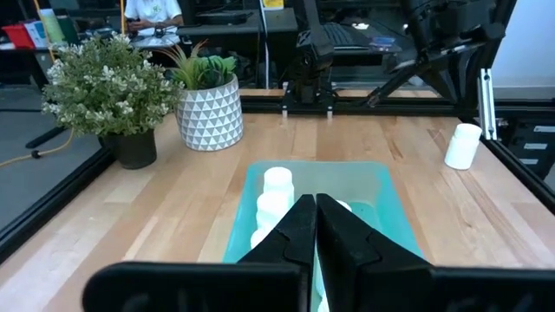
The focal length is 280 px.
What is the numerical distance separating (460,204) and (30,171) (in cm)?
278.5

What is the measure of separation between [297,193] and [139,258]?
0.744 feet

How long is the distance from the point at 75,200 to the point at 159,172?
132mm

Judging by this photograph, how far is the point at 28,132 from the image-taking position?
2725mm

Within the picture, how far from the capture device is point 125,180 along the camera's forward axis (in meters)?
0.49

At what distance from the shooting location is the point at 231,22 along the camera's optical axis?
1044 millimetres

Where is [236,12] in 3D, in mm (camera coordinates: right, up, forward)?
(-181, 607, 1156)

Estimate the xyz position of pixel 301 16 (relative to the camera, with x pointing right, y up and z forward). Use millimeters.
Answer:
(46, 307, 599)

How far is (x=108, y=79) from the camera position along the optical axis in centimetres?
38.9

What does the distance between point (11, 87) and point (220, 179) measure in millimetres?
4886

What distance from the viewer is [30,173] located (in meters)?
2.10

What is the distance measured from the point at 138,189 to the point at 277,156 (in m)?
0.25

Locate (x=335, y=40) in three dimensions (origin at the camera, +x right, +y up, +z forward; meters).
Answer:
(0.210, 0.450, 1.059)

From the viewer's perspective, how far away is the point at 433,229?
0.38m

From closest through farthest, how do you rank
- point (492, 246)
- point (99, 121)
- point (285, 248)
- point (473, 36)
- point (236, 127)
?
point (285, 248) → point (492, 246) → point (99, 121) → point (473, 36) → point (236, 127)

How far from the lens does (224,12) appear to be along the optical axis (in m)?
1.13

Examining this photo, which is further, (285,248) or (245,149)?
(245,149)

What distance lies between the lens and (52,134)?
2644 mm

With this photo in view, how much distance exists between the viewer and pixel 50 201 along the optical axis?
42.0 cm

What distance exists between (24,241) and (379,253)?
0.49 meters

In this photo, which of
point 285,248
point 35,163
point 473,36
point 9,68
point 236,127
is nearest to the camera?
point 285,248

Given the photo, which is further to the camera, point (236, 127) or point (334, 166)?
point (236, 127)

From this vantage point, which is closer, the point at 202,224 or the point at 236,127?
the point at 202,224
